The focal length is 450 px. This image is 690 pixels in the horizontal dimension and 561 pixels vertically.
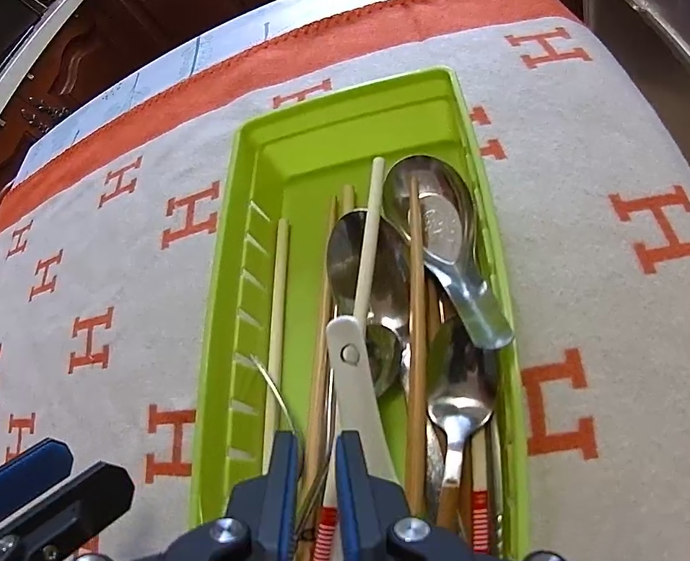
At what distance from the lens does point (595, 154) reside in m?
0.20

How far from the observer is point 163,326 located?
0.808 feet

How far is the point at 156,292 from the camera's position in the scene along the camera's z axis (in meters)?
0.26

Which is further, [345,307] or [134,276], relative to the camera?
[134,276]

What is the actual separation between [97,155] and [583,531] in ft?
1.59

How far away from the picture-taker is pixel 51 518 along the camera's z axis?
0.316 ft

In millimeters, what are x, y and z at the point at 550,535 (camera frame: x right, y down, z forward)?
(80, 93, 133)

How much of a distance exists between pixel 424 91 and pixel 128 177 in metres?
0.26

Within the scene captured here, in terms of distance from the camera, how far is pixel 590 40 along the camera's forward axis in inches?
9.38

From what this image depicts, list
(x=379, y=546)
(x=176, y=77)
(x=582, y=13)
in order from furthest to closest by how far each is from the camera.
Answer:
(x=582, y=13) → (x=176, y=77) → (x=379, y=546)

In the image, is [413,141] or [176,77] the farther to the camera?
[176,77]

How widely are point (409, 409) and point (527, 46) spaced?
248 mm

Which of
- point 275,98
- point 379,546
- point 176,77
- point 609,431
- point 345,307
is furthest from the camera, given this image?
point 176,77

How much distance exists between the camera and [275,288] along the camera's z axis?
0.719 ft

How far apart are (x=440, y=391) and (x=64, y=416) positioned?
0.25 metres

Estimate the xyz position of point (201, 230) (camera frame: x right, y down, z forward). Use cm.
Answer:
(-9.1, -3.3, 27.0)

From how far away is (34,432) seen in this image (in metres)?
0.25

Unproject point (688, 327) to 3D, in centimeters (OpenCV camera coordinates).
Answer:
(14.8, 1.5, 14.7)

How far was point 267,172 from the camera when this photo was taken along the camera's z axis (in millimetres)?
240

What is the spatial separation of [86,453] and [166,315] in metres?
0.10

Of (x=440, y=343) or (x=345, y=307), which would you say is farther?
(x=345, y=307)

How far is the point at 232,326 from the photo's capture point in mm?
185

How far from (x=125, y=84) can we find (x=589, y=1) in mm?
986
